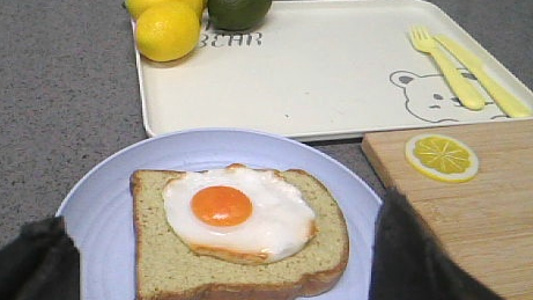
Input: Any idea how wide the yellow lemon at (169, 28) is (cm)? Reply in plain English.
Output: The physical width of the yellow lemon at (169, 28) comes out to 6.3 centimetres.
